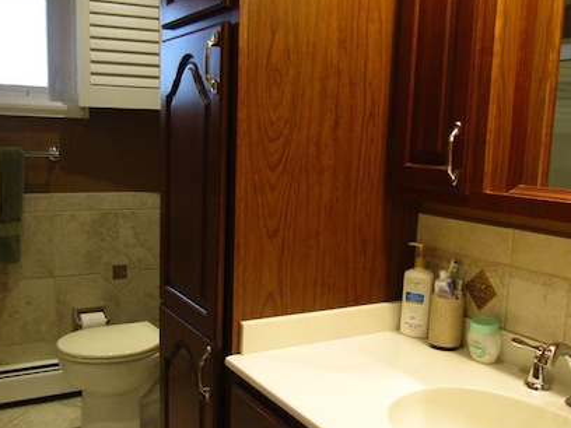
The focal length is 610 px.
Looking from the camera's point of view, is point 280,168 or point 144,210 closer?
point 280,168

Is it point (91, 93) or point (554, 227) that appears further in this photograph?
point (91, 93)

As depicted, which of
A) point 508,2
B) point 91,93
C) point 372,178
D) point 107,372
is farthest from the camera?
point 91,93

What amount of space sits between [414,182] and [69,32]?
2.12 meters

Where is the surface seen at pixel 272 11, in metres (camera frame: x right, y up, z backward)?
(-0.03, 0.42, -1.29)

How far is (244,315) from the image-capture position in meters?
1.37

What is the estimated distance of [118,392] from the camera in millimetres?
2414

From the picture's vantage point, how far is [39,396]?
290cm

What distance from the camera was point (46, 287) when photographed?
2901 millimetres

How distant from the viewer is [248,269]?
4.45 feet

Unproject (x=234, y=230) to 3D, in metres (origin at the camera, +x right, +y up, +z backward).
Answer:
(-0.11, -0.04, -1.33)

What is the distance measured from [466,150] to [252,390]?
2.20 feet

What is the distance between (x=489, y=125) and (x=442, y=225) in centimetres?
39

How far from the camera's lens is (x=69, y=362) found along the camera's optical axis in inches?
93.2

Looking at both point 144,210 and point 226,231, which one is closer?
point 226,231

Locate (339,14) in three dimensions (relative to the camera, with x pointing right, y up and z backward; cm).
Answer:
(12, 44, -137)

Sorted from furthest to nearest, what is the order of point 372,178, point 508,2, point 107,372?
point 107,372
point 372,178
point 508,2

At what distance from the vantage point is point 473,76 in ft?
4.01

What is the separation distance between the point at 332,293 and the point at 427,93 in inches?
20.3

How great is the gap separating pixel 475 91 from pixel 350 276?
1.74 feet

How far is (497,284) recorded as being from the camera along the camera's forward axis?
1403mm

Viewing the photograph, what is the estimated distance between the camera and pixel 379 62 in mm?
1443

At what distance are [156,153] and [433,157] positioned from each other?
6.51 ft
